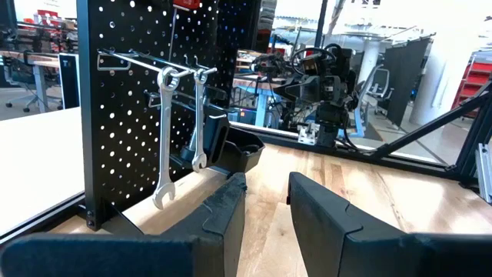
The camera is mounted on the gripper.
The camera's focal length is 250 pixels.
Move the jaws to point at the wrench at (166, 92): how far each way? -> 8.6 cm to the left; 1.8 cm up
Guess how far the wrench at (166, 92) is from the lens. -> 23.1 cm
